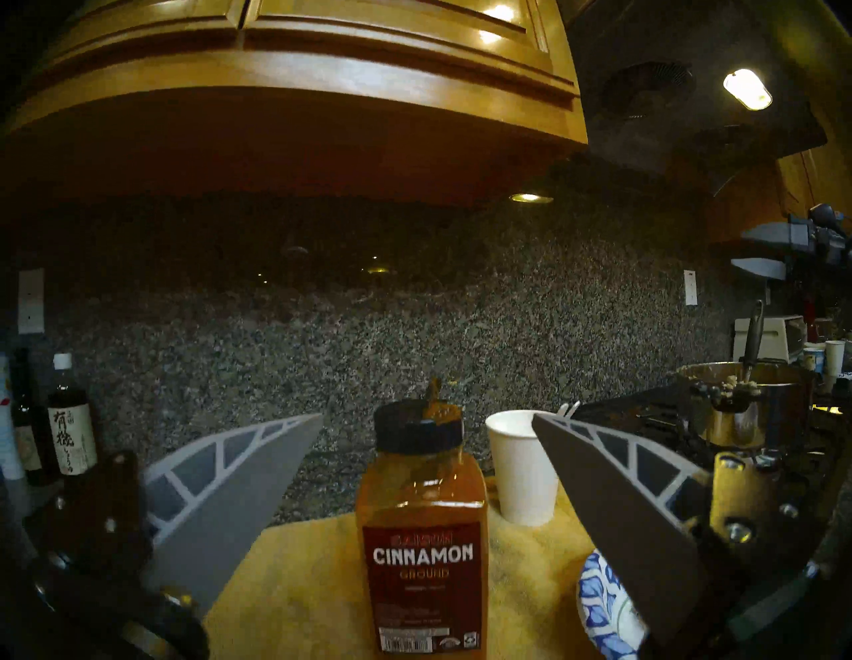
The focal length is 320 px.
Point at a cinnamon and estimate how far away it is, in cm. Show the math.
Position in the image: (422, 526)
Edge pixels: (356, 519), (487, 519)
Size in the image = 487 - 356 = 131 px
True size ≈ 7.0 cm
Distance from the camera = focal length × true size / size in the image = 320 × 7.0 / 131 = 17.1 cm
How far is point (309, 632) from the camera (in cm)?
19.6
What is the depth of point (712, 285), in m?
0.984
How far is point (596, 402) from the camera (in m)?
0.720
